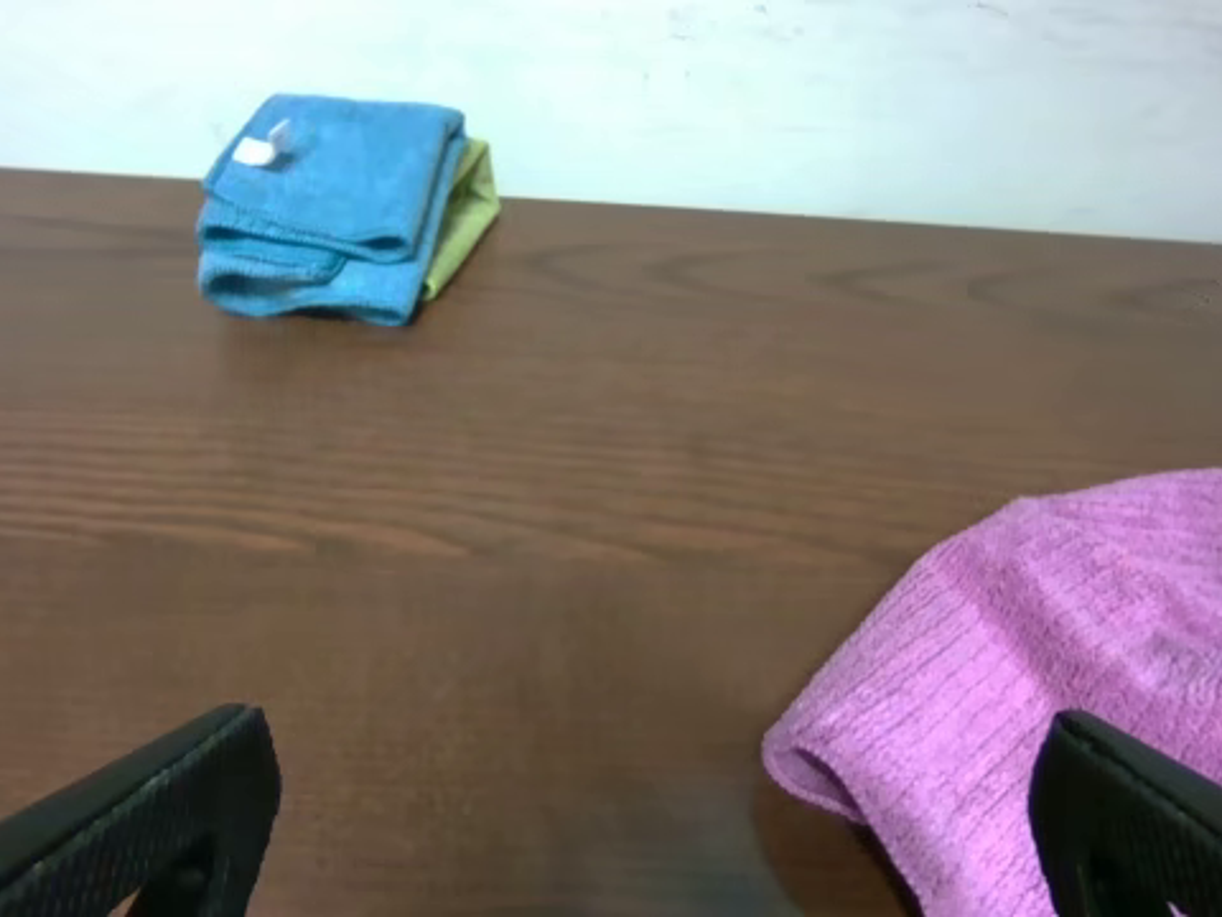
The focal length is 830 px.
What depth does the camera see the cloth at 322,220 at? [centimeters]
43.4 cm

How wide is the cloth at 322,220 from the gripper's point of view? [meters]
0.118 m

